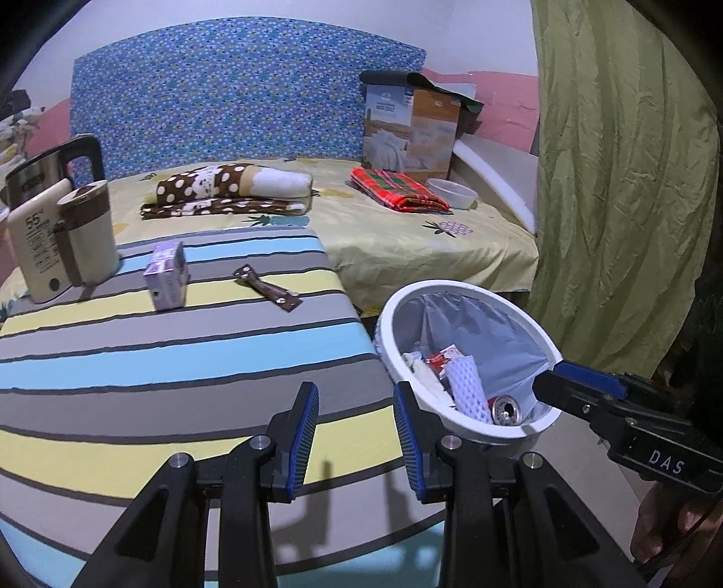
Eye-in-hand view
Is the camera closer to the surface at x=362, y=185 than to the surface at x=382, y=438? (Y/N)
N
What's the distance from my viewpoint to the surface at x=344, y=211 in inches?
30
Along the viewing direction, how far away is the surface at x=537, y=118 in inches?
30
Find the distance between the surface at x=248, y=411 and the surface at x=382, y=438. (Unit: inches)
4
